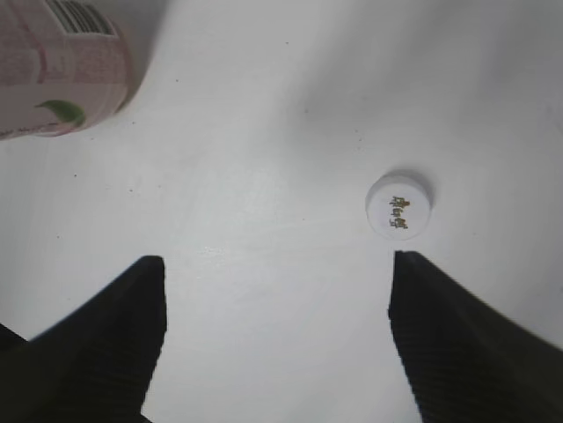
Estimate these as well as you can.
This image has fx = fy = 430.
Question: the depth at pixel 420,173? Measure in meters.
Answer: ~0.208 meters

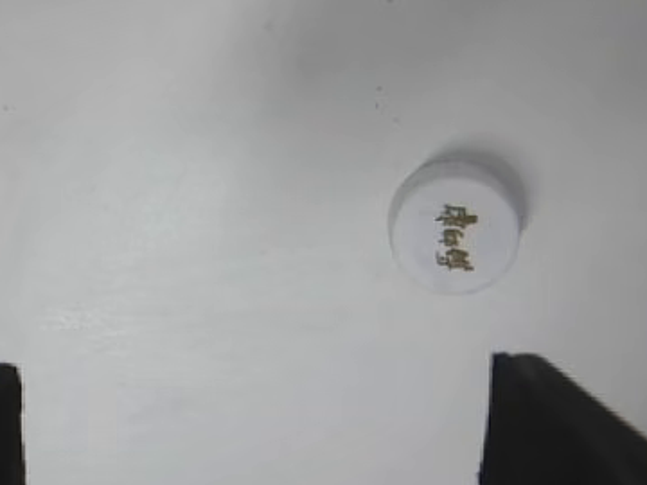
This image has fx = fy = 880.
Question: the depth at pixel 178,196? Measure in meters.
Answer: ~0.220 meters

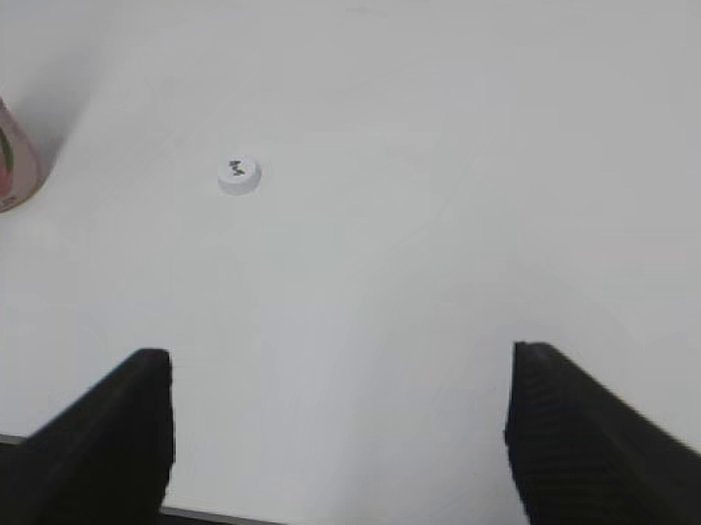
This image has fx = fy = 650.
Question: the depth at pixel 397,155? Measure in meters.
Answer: ~0.481 meters

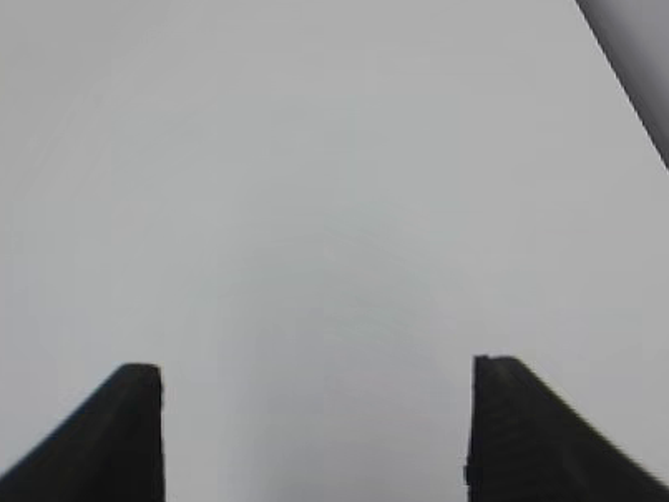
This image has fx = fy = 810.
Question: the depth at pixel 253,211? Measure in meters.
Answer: ~0.441 meters

